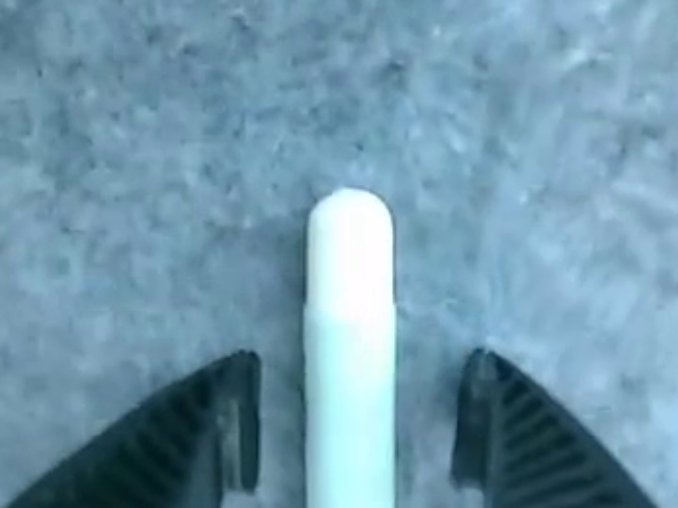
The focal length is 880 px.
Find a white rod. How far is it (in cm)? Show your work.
Location: (350, 305)
Edges: (306, 421), (394, 420)
Span in pixels = √((394 − 306)² + (421 − 420)²) = 88 px
Real span ≈ 1.2 cm
Distance = focal length × real span / span in pixels = 880 × 1.2 / 88 = 12.0 cm
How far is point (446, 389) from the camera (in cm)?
12.8
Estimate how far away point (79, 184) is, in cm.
12.2
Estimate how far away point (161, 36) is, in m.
0.118
